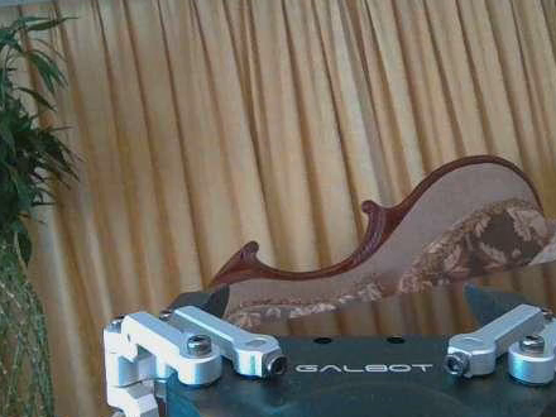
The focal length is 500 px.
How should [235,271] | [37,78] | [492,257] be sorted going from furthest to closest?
[37,78]
[235,271]
[492,257]

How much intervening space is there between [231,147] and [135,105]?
0.56 meters

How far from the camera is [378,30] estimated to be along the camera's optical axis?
2763 mm

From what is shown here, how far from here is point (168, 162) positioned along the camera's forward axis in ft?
9.03

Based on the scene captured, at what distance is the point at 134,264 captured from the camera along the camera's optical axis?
275.8 cm

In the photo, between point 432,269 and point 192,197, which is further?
point 192,197

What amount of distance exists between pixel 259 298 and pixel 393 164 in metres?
1.19

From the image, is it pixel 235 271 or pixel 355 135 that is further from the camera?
pixel 355 135

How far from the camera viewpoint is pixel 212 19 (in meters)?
2.75

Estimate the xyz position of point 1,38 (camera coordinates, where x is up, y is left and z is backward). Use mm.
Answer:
(694, 1119, -2079)

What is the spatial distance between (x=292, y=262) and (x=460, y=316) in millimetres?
1969

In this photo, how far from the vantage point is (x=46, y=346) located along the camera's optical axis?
7.165ft

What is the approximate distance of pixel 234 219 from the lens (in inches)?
109.13

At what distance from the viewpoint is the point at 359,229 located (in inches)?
106.97

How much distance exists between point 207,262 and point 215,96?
90.9cm

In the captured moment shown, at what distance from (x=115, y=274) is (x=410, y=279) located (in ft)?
5.20

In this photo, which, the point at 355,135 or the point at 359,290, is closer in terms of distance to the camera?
the point at 359,290

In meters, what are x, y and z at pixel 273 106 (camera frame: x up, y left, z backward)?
(0.570, 0.022, -2.769)

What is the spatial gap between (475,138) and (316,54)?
104.5cm

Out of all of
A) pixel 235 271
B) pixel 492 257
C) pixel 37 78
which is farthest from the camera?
pixel 37 78

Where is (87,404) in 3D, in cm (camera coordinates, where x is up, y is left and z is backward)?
(-101.3, 97.5, -272.1)

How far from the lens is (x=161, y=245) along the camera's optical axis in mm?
2759

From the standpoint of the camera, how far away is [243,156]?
274.4cm
